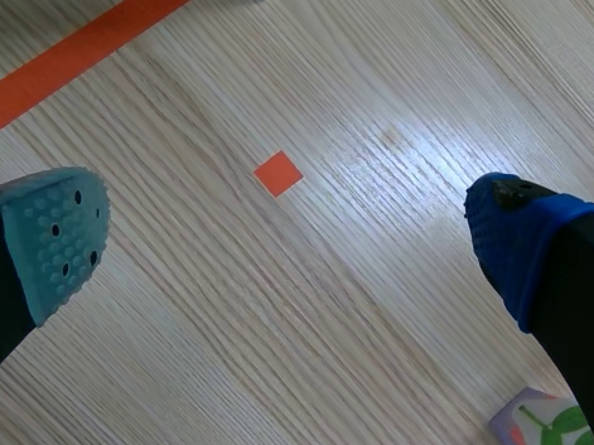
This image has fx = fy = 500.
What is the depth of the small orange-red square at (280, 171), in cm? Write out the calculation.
True span ~ 2.0 cm
Endpoints: (263, 185), (292, 162)
Span in pixels = sqrt((292 - 263)**2 + (185 - 162)**2) = 37 px
Depth = focal length * true span / span in pixels = 500 * 2.0 / 37 = 27.0 cm
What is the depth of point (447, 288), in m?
0.287
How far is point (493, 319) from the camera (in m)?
0.291
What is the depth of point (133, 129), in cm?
25.6
